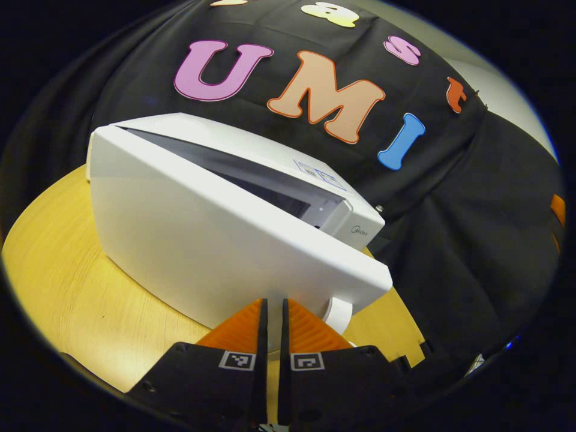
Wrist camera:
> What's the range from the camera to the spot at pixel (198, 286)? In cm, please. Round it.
Around 15cm
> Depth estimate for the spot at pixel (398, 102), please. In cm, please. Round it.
Around 51cm
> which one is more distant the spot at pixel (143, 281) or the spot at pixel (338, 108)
The spot at pixel (338, 108)
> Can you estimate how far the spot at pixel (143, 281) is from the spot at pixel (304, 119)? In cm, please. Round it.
Around 61cm
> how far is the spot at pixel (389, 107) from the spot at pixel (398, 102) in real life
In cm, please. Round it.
Around 6cm
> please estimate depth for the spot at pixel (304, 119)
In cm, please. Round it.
Around 53cm
